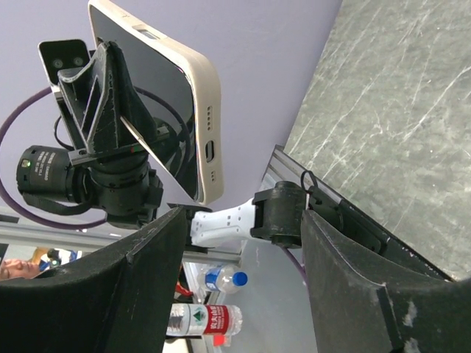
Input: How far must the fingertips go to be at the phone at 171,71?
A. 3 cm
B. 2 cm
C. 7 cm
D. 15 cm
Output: C
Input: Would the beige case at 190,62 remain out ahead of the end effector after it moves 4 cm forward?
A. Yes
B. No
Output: B
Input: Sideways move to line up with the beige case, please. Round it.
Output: left 2 cm
